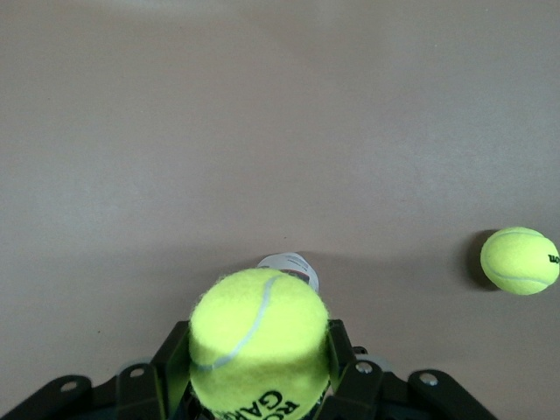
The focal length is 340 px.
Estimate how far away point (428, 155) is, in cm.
38.8
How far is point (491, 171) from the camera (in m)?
0.381
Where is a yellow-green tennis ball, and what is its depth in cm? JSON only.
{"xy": [257, 339], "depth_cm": 12.6}
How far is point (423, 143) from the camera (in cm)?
38.8
